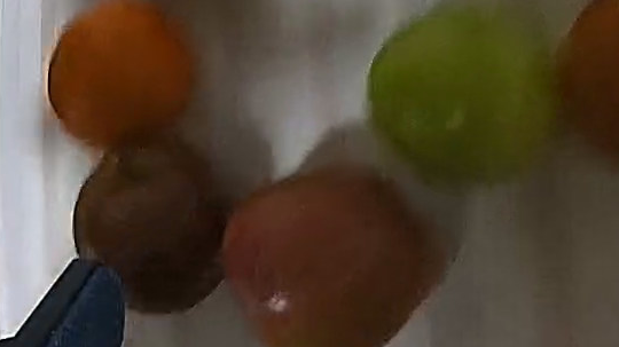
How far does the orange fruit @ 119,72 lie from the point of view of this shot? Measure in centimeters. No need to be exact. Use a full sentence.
Along the camera's viewing axis, the orange fruit @ 119,72 is 27 centimeters out.

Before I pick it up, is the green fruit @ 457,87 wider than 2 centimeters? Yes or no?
yes

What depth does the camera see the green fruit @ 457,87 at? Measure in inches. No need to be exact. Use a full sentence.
From the viewpoint of this photo, the green fruit @ 457,87 is 8 inches away.

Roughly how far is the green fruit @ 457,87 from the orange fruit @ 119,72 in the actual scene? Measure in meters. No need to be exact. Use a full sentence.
Measured in 3D, the distance from the green fruit @ 457,87 to the orange fruit @ 119,72 is 0.14 meters.

